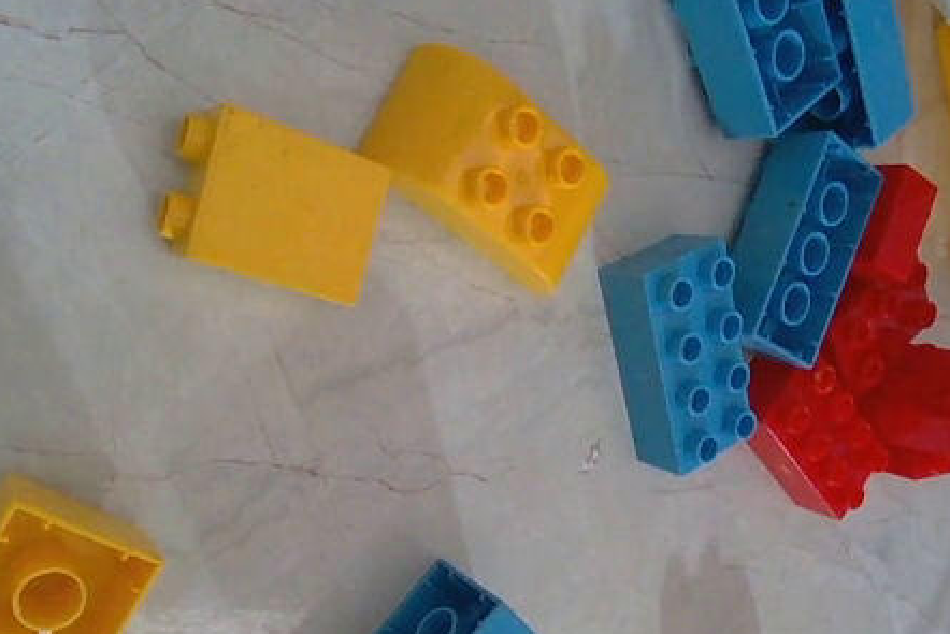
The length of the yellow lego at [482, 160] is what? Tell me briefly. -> It's about 58 millimeters long.
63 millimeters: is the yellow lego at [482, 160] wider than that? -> No
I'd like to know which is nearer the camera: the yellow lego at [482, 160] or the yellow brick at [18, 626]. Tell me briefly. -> The yellow brick.
